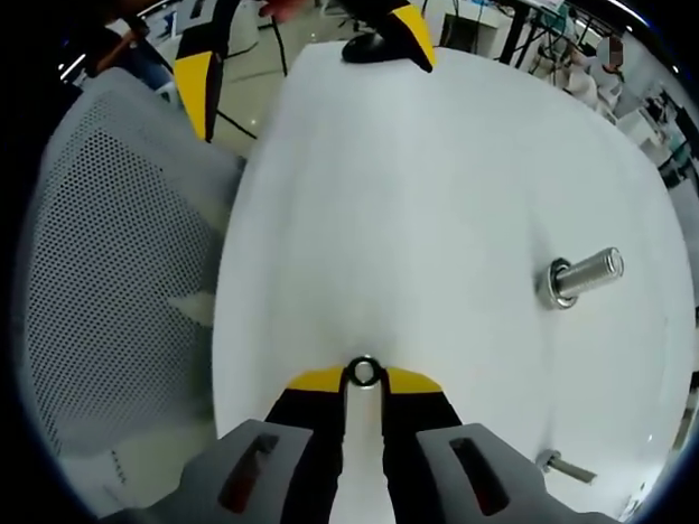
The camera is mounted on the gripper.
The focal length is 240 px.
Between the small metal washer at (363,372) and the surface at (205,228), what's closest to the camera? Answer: the small metal washer at (363,372)
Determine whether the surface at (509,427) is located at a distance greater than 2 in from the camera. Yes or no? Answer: yes
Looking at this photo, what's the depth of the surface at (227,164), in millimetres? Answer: 171 mm
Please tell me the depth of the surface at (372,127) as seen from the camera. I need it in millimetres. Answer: 180 mm
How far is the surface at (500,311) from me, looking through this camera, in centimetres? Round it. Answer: 13 cm
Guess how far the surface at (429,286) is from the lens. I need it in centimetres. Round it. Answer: 13 cm
